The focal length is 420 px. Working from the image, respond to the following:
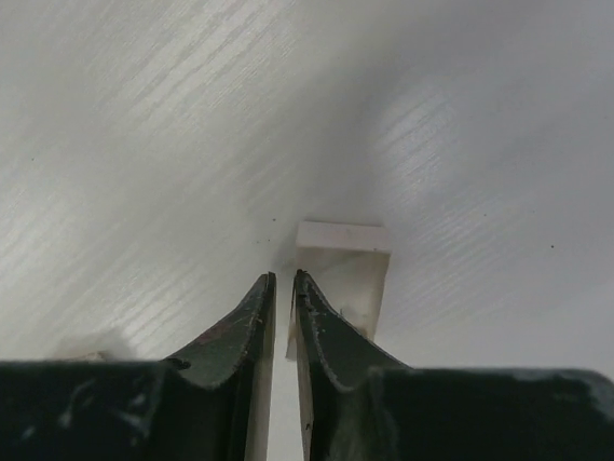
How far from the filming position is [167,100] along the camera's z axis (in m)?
0.125

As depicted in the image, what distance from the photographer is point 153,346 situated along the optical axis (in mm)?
175

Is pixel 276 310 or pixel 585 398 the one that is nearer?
pixel 585 398

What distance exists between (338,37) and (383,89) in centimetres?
1.9

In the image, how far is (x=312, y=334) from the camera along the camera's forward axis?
93 millimetres

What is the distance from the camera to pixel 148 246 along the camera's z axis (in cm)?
15.1

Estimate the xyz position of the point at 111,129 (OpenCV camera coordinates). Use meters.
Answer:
(-0.061, -0.032, 0.130)

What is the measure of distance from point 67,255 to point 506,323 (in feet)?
0.545

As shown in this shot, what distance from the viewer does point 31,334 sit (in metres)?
0.176

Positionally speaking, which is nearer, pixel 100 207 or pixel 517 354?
pixel 100 207

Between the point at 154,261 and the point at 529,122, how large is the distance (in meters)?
0.131

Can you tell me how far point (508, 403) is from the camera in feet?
0.106

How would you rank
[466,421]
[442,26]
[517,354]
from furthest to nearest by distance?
[517,354]
[442,26]
[466,421]

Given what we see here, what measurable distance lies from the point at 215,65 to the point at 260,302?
0.068 meters

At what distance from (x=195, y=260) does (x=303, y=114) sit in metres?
0.066

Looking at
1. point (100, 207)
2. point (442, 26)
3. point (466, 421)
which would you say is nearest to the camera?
point (466, 421)

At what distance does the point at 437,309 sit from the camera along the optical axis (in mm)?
158

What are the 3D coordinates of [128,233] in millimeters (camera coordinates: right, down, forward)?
(-63, 1, 149)

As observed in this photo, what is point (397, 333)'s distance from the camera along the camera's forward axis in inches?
6.47

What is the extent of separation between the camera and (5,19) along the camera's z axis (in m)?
0.115

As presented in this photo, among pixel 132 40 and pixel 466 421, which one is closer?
pixel 466 421

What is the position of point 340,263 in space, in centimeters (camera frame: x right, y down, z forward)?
(1.1, 1.1, 14.4)

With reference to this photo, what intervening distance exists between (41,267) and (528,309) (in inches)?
7.21
